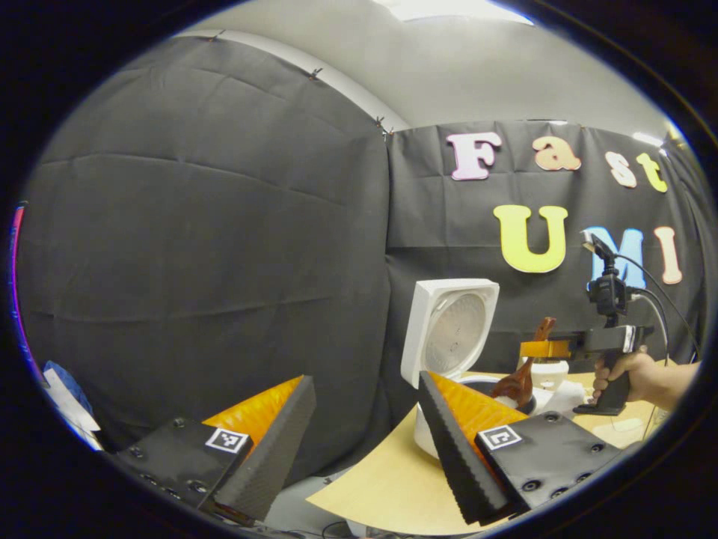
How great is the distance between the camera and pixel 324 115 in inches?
33.05

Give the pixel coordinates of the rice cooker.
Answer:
(426, 436)

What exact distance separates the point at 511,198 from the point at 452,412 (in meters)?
1.123

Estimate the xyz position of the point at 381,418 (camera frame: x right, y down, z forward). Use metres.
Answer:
(0.110, 0.886, 1.028)

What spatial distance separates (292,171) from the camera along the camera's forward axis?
726 mm

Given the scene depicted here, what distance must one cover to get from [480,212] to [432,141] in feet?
1.875

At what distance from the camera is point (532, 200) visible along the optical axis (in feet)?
2.710

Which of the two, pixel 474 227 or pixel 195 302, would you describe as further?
pixel 474 227

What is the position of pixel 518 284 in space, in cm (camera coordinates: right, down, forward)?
(67.1, 7.1, 84.4)

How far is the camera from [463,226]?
39.78 inches

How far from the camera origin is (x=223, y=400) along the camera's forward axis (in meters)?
0.497

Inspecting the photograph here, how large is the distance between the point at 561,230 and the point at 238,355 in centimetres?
129.7

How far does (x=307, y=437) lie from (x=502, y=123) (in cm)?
196.0

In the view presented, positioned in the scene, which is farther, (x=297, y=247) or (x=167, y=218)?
(x=297, y=247)

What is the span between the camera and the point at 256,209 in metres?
0.624

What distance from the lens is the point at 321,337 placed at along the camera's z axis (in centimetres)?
83.1

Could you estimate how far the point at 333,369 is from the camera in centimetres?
85.7

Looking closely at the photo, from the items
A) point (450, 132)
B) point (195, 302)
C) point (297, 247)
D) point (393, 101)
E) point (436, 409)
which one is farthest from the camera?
point (393, 101)
